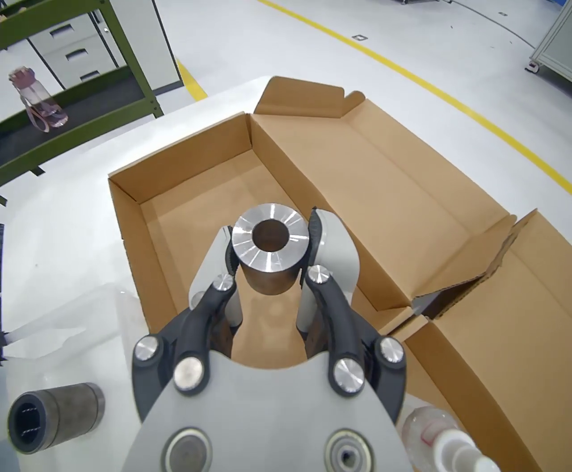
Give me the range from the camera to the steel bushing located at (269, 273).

It's 10.2 centimeters away.

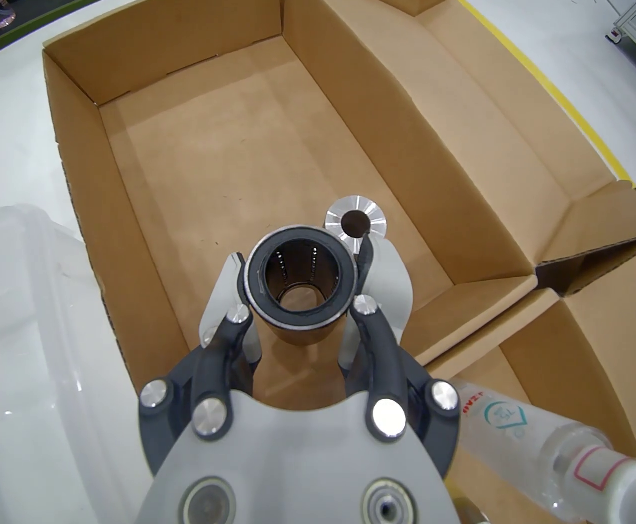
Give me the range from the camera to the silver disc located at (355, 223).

It's 15.3 centimeters away.

